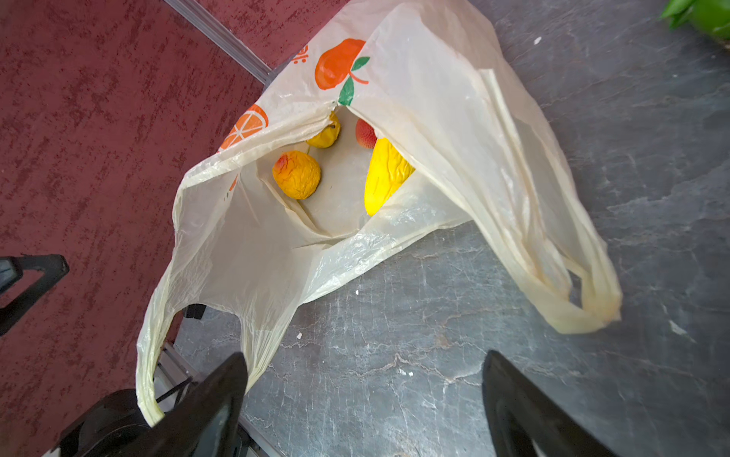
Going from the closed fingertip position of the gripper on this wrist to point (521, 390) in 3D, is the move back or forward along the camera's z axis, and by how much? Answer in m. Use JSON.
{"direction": "back", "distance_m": 0.019}

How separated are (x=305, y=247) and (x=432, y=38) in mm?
271

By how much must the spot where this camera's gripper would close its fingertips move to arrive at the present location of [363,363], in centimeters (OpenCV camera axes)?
(0.2, 8.0, 16.3)

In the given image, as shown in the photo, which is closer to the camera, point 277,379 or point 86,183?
point 277,379

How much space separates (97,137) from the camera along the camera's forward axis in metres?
0.516

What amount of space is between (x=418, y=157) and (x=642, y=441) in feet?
0.620

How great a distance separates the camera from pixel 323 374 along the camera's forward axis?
0.932ft

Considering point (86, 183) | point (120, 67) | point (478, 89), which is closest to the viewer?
point (478, 89)

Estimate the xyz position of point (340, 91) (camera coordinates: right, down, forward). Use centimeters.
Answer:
(-1.7, -10.1, 21.2)

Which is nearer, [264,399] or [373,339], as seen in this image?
[373,339]

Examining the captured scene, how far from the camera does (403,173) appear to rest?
264 millimetres

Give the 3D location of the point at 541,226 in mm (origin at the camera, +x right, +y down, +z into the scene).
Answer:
(83, 1, 117)

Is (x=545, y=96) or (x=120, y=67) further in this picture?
(x=120, y=67)

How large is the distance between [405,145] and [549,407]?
136 millimetres

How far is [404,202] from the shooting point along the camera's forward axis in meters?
0.238

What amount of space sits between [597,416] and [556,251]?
0.370 ft

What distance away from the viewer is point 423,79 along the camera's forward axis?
0.500ft

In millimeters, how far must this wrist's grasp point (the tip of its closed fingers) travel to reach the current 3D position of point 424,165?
109

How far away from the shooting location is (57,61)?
0.479 meters

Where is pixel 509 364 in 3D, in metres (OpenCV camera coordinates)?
(0.051, 0.044, 0.087)

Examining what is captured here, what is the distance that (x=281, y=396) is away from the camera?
31.4cm

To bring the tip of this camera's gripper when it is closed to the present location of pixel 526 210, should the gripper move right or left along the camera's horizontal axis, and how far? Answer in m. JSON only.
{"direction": "right", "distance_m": 0.074}

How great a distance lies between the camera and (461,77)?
5.24 inches

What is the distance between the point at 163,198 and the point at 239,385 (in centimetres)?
66.5

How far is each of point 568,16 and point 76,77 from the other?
795 mm

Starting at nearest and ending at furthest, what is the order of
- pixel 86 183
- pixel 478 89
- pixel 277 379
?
pixel 478 89, pixel 277 379, pixel 86 183

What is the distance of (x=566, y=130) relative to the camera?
0.210 meters
